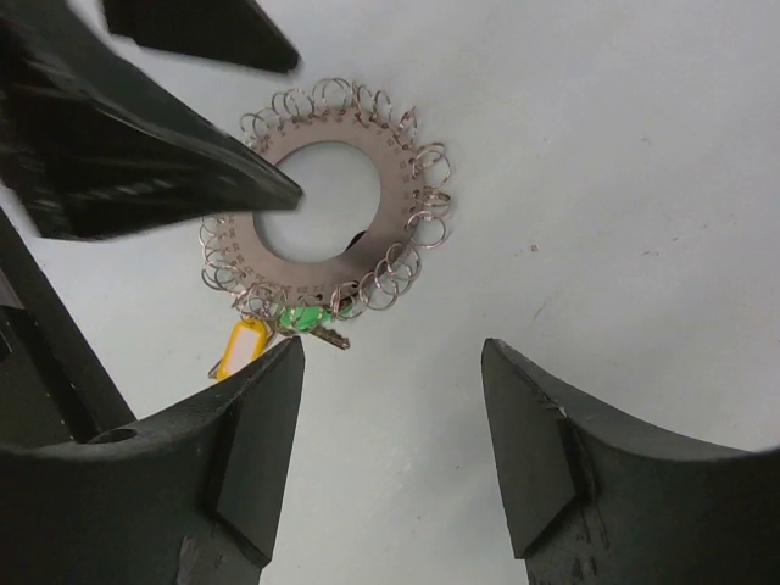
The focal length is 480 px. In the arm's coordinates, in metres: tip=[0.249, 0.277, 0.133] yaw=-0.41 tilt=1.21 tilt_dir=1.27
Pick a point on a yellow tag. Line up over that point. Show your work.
Yellow tag: at (250, 335)
Going straight down, the gripper lands at: (453, 390)
Offset right in the picture ≈ -0.126 m
Offset up in the picture ≈ 0.037 m
Picture right, in the arm's axes = (cos(yaw), sin(yaw)) = (cos(-0.41), sin(-0.41)) = (0.917, -0.399)
Picture up, in the arm's axes = (-sin(yaw), cos(yaw)) = (0.399, 0.917)
Move = offset right × picture right + offset up × picture up = -0.126 × (0.917, -0.399) + 0.037 × (0.399, 0.917) = (-0.101, 0.084) m
Goal = tip + move = (0.249, 0.277) + (-0.101, 0.084) = (0.148, 0.361) m
Length of the move = √((-0.101)² + 0.084²) = 0.131 m
Lined up before moving (within 0.02 m)? 0.131 ≥ 0.02, so no
